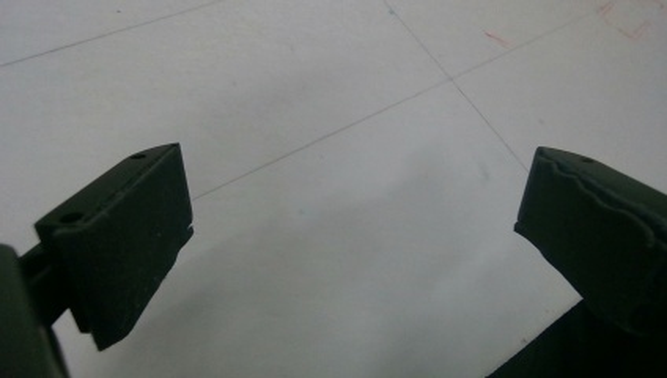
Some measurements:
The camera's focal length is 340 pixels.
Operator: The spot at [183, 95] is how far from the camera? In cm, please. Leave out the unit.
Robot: 14.6
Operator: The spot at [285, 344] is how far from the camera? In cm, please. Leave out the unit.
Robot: 11.4
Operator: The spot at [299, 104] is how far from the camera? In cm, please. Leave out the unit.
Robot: 15.2
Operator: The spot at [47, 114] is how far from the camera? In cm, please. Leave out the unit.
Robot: 13.5
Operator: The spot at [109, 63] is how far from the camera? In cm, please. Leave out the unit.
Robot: 14.8
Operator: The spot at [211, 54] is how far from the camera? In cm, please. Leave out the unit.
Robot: 15.6
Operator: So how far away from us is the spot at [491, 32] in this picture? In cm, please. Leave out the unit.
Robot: 18.4
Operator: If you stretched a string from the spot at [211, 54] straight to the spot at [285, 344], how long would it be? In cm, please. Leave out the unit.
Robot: 12.8
